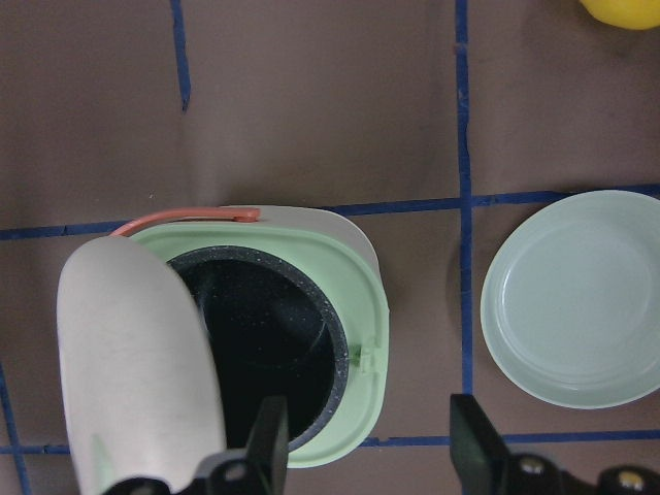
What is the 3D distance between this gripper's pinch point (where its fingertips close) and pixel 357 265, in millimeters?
130

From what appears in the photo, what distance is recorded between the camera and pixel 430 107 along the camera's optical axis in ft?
1.390

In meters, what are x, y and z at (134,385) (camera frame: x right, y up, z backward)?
(-0.100, -0.070, -0.244)

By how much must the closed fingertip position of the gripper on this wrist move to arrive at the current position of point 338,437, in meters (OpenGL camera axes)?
(-0.008, -0.064, -0.147)

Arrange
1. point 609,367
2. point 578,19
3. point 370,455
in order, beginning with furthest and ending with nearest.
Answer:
point 370,455, point 609,367, point 578,19

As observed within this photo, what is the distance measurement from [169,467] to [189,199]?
274 millimetres

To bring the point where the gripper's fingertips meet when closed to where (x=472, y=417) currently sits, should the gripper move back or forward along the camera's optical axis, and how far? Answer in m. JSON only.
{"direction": "back", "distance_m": 0.021}

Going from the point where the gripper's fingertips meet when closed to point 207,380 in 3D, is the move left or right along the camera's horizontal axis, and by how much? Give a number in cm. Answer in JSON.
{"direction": "left", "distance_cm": 7.5}

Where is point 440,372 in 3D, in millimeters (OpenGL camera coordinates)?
(107, -123, -472)

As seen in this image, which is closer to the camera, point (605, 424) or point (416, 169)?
point (416, 169)

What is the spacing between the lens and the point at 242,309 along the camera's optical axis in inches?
16.76

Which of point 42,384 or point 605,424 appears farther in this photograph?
point 42,384

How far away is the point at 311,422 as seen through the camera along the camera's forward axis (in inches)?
11.61

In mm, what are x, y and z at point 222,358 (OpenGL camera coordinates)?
(-96, -97, -420)

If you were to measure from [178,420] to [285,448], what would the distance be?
0.115 m

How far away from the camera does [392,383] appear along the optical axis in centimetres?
47.7

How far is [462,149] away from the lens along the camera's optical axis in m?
0.428

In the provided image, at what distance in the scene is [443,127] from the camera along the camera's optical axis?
426mm

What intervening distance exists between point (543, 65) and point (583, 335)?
0.807 feet

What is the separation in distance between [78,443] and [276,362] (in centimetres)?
18.3

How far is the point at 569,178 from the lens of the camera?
1.398 ft

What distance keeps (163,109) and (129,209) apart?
3.98 inches

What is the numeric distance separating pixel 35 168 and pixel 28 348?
18.8 cm

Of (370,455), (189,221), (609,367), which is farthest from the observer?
(370,455)

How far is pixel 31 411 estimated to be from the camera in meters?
0.514

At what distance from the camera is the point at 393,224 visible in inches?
17.57

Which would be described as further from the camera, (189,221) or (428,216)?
(428,216)
